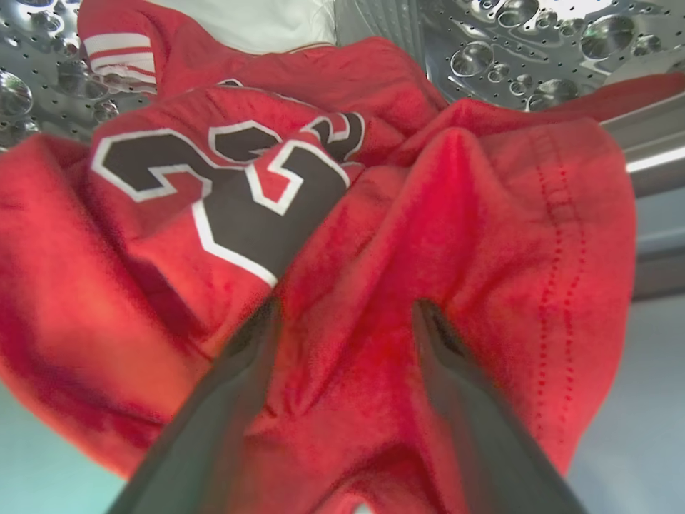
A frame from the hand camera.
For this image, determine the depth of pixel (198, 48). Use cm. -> 19.4 cm
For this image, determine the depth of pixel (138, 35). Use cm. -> 19.0 cm
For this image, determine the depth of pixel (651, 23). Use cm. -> 17.0 cm
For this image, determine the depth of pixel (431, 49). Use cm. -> 23.1 cm
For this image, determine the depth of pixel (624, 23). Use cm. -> 17.6 cm
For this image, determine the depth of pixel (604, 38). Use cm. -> 18.6 cm
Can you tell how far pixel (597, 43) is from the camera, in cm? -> 18.8 cm
